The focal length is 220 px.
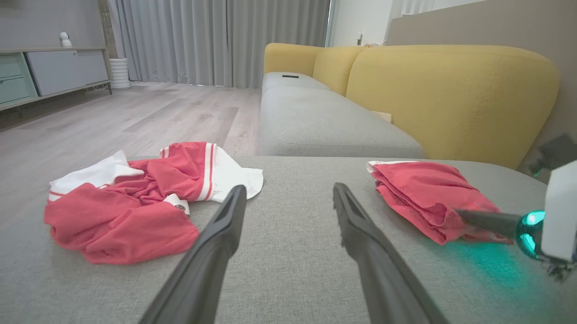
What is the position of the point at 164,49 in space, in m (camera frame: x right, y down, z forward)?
(-1.917, -1.895, 3.335)

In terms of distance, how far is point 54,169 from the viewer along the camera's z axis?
1.055 metres

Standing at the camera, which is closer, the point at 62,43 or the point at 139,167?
the point at 139,167

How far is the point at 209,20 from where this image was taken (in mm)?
3209

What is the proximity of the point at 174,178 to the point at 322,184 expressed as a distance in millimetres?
231

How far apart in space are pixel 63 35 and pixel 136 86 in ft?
3.252

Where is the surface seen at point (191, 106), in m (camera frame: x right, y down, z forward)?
(-1.012, -0.681, 2.290)

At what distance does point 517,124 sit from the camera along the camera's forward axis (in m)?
0.657

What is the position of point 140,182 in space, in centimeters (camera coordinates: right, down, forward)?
(-18.9, 1.4, 27.7)

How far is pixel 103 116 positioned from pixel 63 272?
2.158 meters

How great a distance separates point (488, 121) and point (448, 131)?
0.110m

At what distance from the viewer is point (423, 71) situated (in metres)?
0.864

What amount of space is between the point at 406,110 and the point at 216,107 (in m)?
1.942

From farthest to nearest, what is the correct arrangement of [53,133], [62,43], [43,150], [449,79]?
[62,43]
[53,133]
[43,150]
[449,79]

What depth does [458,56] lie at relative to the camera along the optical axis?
2.400ft

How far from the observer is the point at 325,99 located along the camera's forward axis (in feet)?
3.918

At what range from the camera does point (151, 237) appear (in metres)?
0.225

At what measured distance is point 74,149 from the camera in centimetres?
125.2

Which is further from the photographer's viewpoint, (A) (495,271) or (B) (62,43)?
(B) (62,43)

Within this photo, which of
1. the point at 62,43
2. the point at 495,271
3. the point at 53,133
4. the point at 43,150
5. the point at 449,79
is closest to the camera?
the point at 495,271

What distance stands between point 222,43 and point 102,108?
2.080 metres

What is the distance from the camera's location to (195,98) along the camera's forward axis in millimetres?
2650

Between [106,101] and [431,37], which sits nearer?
[431,37]
